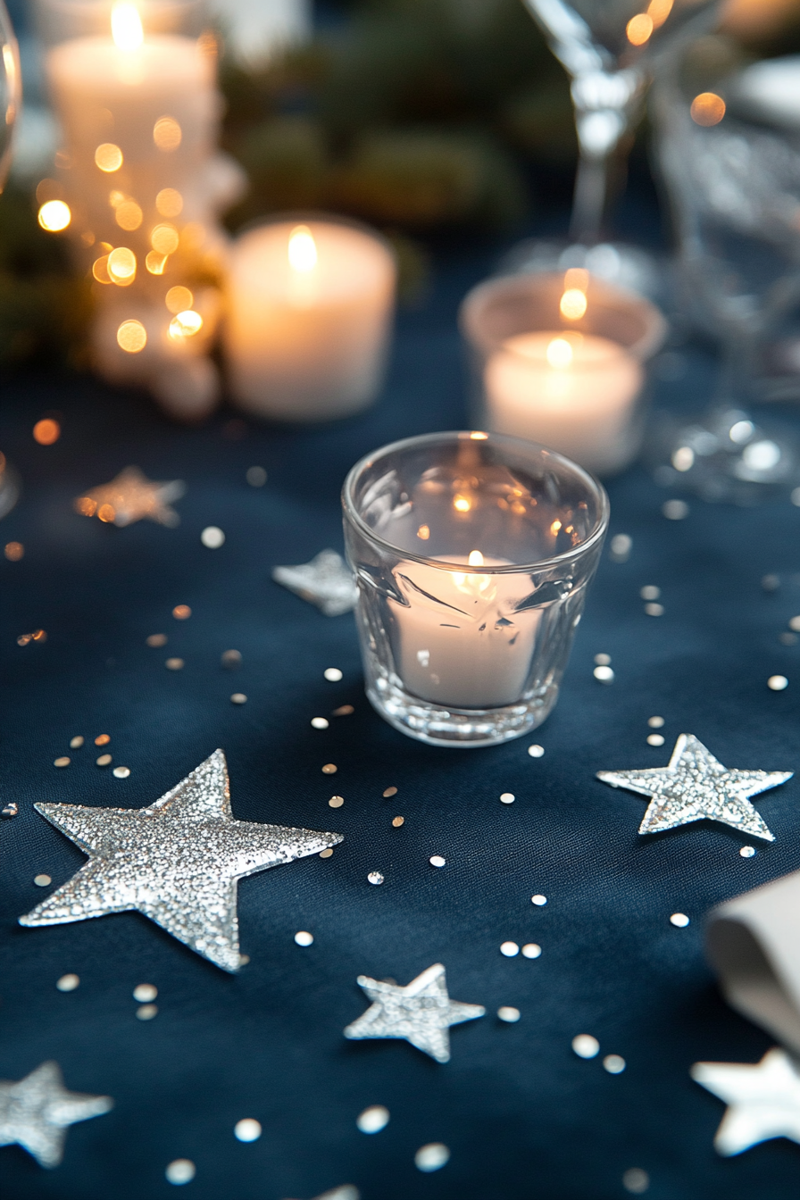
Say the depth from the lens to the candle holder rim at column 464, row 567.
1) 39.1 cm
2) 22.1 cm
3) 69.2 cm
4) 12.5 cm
1

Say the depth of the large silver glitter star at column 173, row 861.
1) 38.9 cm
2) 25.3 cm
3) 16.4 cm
1

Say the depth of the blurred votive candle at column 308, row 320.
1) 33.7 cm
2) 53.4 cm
2

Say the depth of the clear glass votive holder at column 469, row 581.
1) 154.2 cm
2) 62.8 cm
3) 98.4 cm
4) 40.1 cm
4

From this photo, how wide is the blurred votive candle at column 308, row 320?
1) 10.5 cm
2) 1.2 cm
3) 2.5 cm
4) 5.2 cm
4

